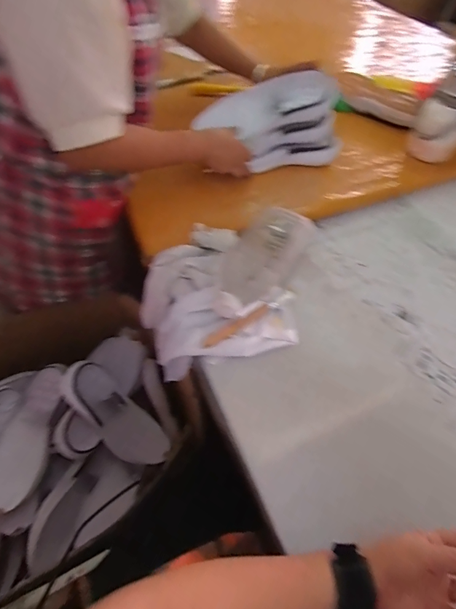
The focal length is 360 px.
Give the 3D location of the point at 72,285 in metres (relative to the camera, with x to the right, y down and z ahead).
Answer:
(-0.318, -0.040, 0.752)

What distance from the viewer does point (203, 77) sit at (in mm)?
976

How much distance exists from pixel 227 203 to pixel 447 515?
554 millimetres

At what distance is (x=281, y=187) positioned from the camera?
722 mm

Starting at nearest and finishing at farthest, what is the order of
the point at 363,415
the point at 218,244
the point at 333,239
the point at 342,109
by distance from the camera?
1. the point at 363,415
2. the point at 218,244
3. the point at 333,239
4. the point at 342,109

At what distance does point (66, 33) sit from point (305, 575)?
2.088 feet

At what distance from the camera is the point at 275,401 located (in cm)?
49.7

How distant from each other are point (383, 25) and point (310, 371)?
1.56m

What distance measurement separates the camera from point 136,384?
37.17 inches

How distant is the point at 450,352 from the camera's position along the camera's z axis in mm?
574

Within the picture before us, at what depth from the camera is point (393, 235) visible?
2.346 feet

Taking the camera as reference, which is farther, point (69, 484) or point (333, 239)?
point (69, 484)

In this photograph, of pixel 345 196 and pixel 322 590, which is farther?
pixel 345 196

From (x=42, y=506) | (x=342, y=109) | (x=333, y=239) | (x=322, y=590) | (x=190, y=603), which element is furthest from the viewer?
(x=342, y=109)

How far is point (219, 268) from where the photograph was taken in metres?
0.57

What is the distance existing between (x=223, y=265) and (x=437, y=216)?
1.796 feet

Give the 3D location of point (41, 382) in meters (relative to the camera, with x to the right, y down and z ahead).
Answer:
(-0.426, 0.176, 0.855)

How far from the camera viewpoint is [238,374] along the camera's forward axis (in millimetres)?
504

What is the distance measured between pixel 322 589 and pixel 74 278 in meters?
0.64

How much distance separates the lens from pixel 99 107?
490 mm

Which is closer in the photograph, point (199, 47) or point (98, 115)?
point (98, 115)

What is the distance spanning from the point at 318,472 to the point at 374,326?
24.9 centimetres

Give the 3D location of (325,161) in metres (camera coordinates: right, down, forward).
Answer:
(0.209, -0.307, 0.752)
